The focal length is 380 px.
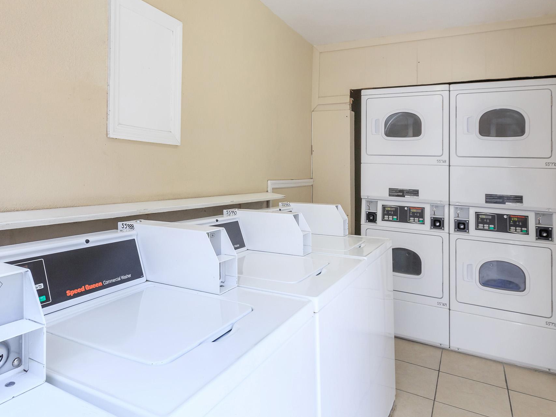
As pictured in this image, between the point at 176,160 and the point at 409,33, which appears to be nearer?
the point at 176,160

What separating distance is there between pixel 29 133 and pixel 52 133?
0.08m

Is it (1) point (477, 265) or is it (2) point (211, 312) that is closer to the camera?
(2) point (211, 312)

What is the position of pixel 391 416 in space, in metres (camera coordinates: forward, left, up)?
(2.40, -0.67, -1.24)

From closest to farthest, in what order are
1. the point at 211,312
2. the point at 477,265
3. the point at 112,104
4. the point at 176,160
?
the point at 211,312 → the point at 112,104 → the point at 176,160 → the point at 477,265

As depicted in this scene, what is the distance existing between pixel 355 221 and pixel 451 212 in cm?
79

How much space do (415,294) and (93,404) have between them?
306cm

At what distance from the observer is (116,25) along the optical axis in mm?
1482

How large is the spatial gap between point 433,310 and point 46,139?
3097 millimetres

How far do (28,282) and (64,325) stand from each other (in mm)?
299

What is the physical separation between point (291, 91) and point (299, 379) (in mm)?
2498

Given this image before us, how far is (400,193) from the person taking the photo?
11.1 feet

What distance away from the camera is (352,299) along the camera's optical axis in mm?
1595

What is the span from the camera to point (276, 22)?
9.38 feet

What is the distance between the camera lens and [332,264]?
1.69 meters

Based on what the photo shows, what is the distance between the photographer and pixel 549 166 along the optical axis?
295 cm

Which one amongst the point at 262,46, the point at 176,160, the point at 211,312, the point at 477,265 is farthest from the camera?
the point at 477,265

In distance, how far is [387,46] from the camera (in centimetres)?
338

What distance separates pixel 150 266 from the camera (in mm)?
1360

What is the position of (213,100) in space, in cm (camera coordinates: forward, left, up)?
(215, 37, 62)

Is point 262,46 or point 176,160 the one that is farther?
point 262,46

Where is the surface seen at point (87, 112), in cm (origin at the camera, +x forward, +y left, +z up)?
(140, 73, 36)

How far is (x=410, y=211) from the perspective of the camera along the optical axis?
337 cm
